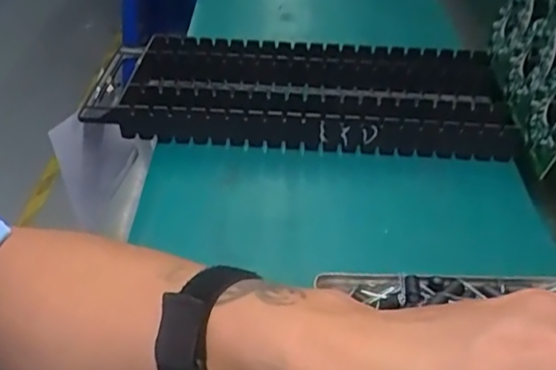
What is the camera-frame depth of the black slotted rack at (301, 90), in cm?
54.6
